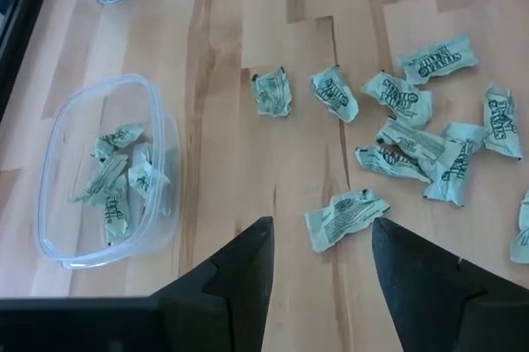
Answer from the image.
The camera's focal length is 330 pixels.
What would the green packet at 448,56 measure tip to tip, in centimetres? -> 5.3
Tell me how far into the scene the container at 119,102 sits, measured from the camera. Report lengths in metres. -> 0.313
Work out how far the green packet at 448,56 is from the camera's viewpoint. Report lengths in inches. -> 9.6
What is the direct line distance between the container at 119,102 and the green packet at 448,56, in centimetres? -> 29.6
